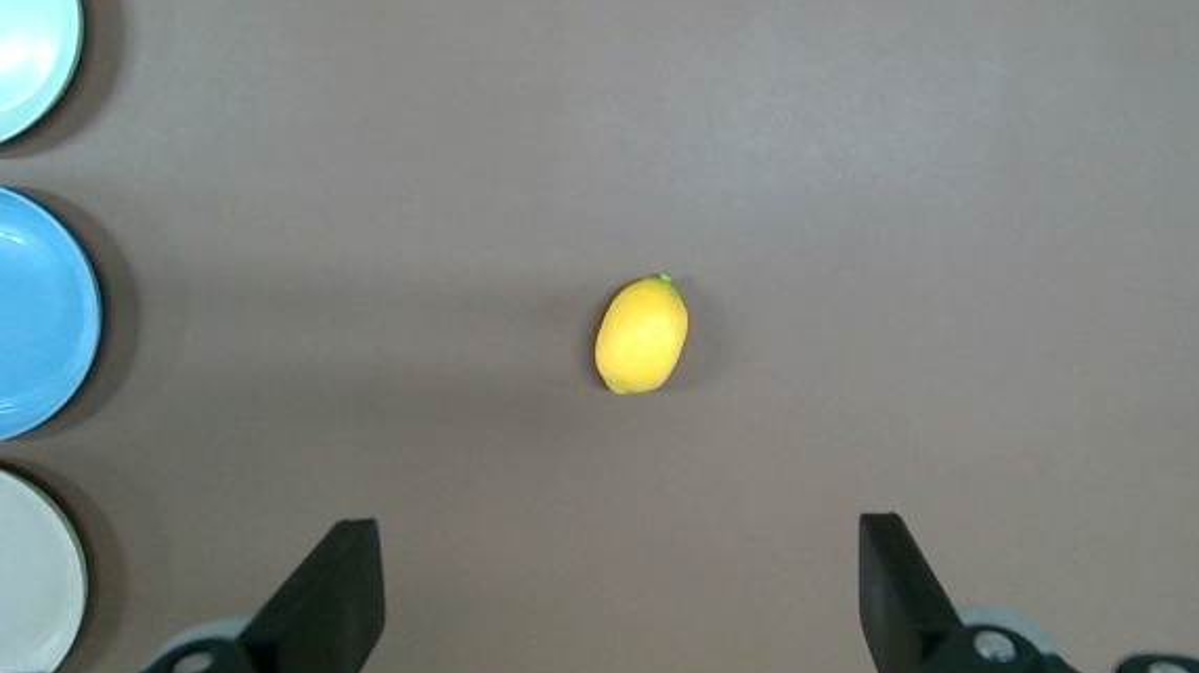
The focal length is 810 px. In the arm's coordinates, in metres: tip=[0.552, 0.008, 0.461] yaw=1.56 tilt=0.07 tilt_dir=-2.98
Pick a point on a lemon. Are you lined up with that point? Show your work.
Lemon: pixel (640, 342)
Going straight down, the gripper lands at: (663, 288)
Error right in the picture ≈ -0.017 m
Error up in the picture ≈ -0.036 m
Picture right, in the arm's axes = (cos(yaw), sin(yaw)) = (cos(1.56), sin(1.56)) = (0.011, 1.000)
Picture up, in the arm's axes = (-sin(yaw), cos(yaw)) = (-1.000, 0.011)
Move = error right · picture right + error up · picture up = -0.017 · (0.011, 1.000) + (-0.036) · (-1.000, 0.011) = (0.036, -0.017) m
Target = tip + move = (0.552, 0.008) + (0.036, -0.017) = (0.588, -0.009) m
Distance to move = √(0.036² + (-0.017)²) = 0.040 m
Lined up (within 0.02 m)? 0.040 ≥ 0.02, so no
